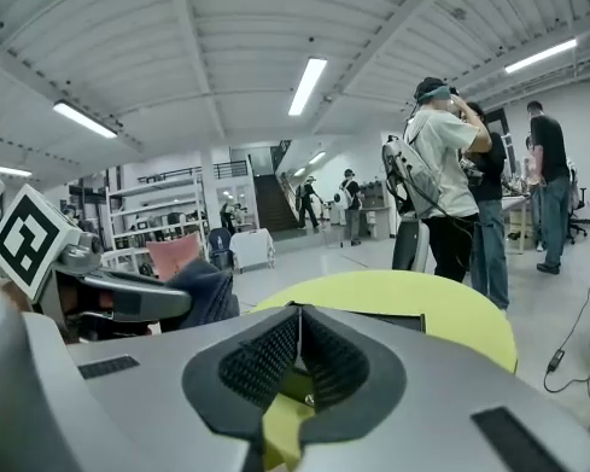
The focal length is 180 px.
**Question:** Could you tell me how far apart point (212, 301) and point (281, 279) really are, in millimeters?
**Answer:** 2748 mm.

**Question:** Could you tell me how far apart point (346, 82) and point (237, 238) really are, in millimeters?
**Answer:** 3243 mm.

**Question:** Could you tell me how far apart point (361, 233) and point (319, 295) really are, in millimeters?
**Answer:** 4258 mm.

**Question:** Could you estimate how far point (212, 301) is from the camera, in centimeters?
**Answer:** 18.5 cm.

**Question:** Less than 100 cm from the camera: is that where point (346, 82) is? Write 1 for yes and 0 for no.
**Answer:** 0

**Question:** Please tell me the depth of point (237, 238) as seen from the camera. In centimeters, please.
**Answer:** 323.0 cm.

